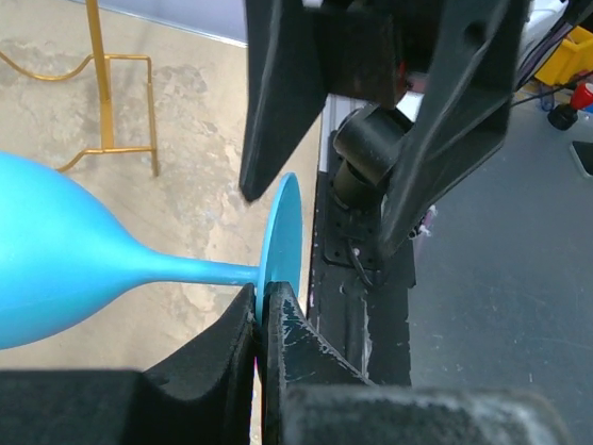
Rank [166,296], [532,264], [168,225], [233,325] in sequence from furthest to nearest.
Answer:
[532,264], [168,225], [166,296], [233,325]

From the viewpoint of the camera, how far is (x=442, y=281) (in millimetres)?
545

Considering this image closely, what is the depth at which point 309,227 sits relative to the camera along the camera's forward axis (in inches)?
21.43

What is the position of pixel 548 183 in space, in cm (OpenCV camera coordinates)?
(37.8, -5.8, 68.2)

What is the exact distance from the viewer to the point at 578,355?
0.540 meters

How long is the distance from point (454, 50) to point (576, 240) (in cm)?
59.8

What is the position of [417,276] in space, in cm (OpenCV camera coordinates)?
(14.3, 6.3, 54.0)

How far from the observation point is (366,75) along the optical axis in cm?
21.7

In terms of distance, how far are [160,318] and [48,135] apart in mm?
256

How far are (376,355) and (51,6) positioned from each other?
0.624m

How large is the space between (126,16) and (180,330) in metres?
0.472

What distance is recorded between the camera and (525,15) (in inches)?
6.25

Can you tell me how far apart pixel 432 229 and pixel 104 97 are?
0.418m

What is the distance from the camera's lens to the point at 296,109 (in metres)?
0.215

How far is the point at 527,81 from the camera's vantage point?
0.760 metres

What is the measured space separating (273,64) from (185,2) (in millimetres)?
595

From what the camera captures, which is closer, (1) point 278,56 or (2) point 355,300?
(1) point 278,56

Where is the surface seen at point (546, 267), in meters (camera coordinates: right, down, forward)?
(0.327, 0.059, 0.596)

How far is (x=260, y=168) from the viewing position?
0.201 meters

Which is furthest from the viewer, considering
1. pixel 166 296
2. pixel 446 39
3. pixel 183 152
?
pixel 183 152

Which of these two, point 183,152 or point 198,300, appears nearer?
point 198,300

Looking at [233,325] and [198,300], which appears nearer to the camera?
[233,325]

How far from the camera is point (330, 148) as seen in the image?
1.997 ft
